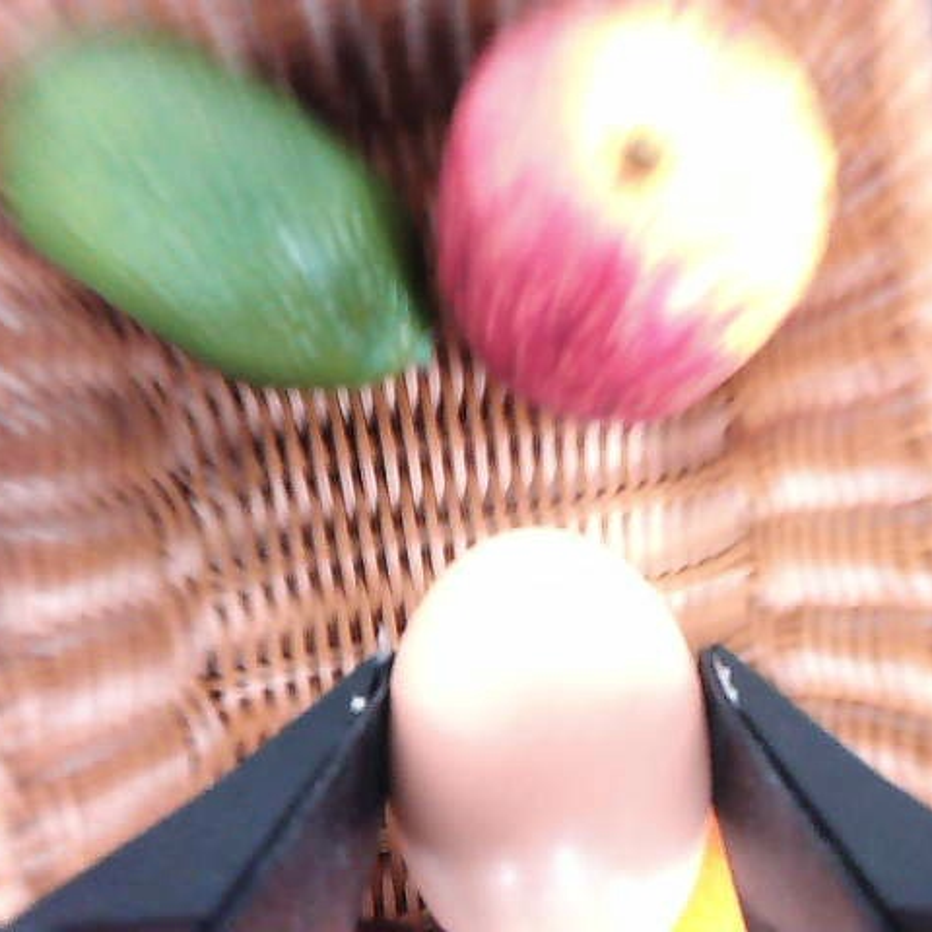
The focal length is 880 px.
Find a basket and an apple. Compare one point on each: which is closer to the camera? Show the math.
Basket: pixel (843, 583), depth ≈ 19.2 cm
Apple: pixel (639, 204), depth ≈ 14.1 cm
Depths: 14.1 < 19.2
Closer: apple
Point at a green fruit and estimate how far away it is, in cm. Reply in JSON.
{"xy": [204, 226], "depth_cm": 15.1}
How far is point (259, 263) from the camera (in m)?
0.15
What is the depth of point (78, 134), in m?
0.15
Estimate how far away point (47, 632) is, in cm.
16.2
